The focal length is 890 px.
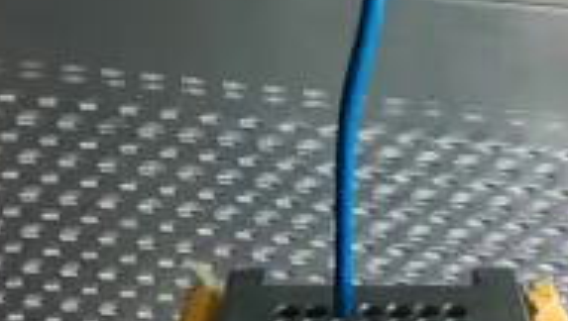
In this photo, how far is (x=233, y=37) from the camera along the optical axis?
441 millimetres

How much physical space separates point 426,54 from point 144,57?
138 mm

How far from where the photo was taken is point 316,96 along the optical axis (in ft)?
1.459

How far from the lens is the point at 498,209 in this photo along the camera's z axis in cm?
45.1

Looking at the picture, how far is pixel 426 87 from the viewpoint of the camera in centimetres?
43.8

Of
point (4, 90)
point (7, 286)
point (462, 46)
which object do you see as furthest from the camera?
point (7, 286)

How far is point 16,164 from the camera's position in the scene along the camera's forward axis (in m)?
0.470

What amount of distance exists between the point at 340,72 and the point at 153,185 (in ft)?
0.370

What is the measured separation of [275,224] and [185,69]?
0.091 metres

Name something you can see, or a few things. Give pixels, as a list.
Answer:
- cable [364,78]

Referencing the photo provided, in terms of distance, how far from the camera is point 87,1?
0.443 m

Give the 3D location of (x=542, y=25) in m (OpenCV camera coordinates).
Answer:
(0.124, -0.065, 0.424)

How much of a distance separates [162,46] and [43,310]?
160 mm

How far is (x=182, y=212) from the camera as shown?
1.537ft

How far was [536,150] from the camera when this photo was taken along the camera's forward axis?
441 millimetres

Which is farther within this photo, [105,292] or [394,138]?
[105,292]

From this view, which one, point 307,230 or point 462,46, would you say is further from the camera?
point 307,230

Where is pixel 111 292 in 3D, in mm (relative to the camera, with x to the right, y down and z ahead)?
(-92, 71, 484)
